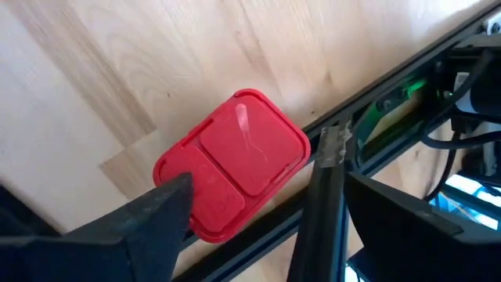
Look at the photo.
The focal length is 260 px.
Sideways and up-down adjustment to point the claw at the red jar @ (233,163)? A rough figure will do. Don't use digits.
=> left by two centimetres, up by zero centimetres
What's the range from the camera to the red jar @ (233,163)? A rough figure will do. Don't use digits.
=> twelve centimetres
